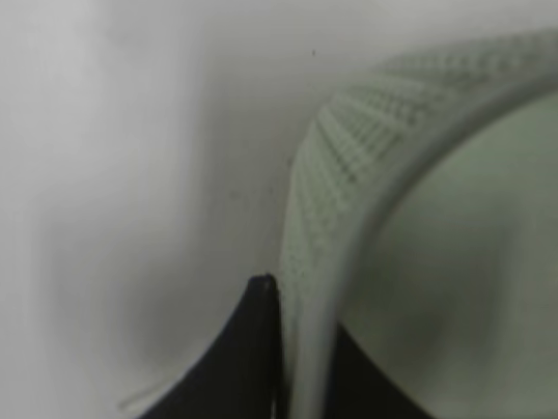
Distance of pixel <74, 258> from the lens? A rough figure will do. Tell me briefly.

I'd say 165 mm.

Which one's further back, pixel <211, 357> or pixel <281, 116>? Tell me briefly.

Looks like pixel <281, 116>.

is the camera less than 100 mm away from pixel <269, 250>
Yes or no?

no

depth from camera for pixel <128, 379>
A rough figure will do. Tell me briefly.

It's 183 mm away.

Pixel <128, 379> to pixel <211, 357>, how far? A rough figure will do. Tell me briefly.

Somewhere around 112 mm.

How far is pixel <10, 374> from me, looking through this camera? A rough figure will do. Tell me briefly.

The depth is 175 mm.

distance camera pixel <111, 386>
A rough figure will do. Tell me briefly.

Around 183 mm.

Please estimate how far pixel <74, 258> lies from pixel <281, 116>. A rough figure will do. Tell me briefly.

The distance is about 81 mm.

